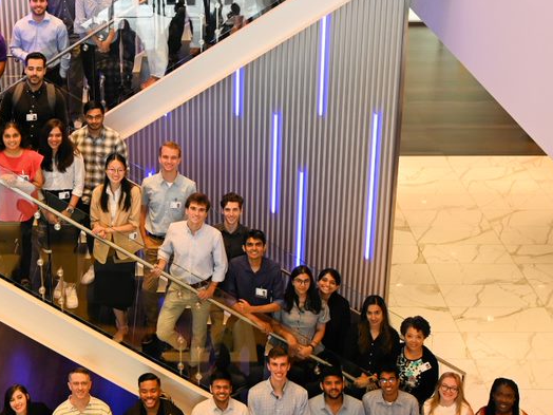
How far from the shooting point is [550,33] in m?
6.38

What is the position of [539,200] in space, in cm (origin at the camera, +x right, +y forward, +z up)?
(369, 1498, 13)

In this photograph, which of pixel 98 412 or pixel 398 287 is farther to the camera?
pixel 398 287

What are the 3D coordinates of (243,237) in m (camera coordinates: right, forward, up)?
(-0.28, 8.37, -0.24)

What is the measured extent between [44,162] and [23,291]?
110cm

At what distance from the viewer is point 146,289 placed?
7.62 m

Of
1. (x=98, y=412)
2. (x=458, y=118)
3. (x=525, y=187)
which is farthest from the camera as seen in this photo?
(x=458, y=118)

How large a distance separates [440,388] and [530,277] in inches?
221

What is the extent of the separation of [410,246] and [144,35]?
5.64 metres

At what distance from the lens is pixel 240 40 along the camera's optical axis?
925cm

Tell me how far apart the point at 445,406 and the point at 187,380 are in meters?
1.92

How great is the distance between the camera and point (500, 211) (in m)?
14.6

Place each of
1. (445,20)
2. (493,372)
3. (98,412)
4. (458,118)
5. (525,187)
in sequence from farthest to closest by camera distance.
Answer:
(458,118), (525,187), (493,372), (445,20), (98,412)

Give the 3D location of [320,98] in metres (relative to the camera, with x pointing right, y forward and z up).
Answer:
(0.48, 11.19, 1.21)

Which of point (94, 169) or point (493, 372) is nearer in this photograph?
point (94, 169)

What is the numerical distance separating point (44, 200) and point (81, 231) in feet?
1.56

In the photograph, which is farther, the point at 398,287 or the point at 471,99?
the point at 471,99

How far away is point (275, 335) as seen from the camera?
7.58m

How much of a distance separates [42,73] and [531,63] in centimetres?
379

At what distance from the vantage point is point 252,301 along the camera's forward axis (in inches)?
313

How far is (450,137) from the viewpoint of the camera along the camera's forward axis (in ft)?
57.7

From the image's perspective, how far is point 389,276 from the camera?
490 inches

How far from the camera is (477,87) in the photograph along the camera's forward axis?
20496mm
